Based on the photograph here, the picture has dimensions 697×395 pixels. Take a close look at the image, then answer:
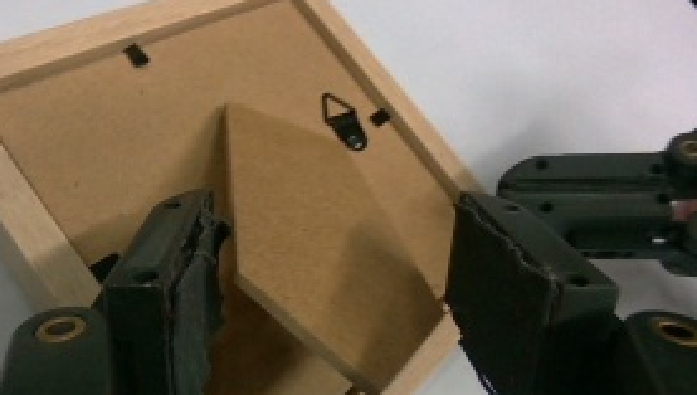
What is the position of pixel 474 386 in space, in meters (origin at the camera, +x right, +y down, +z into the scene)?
(0.040, 0.060, 0.178)

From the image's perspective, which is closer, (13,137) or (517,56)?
(13,137)

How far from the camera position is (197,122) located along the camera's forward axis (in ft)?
0.447

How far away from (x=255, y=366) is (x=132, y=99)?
70mm

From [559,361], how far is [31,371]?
0.064 meters

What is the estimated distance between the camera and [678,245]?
0.143 metres

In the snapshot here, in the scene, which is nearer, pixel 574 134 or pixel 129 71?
pixel 129 71

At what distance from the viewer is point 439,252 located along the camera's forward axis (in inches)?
6.19

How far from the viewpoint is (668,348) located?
0.065m

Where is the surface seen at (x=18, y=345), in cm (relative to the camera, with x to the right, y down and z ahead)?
(-3.8, 1.7, 5.8)

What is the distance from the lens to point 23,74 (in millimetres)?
116

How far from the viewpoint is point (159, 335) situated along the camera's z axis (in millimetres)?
66

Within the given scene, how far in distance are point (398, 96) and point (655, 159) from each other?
0.070 metres

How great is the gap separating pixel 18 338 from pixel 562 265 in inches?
2.72

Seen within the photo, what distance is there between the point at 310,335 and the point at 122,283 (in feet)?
0.098

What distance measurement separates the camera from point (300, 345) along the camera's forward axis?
0.122m

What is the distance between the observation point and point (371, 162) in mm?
160

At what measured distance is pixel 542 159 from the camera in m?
0.153

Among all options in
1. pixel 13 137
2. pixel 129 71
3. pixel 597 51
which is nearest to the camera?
pixel 13 137

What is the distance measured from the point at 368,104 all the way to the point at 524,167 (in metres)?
0.049

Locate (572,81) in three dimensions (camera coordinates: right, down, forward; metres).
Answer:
(0.114, -0.059, 0.297)

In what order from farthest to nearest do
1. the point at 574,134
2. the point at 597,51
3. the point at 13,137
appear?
the point at 597,51 > the point at 574,134 > the point at 13,137

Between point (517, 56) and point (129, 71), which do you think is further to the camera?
point (517, 56)
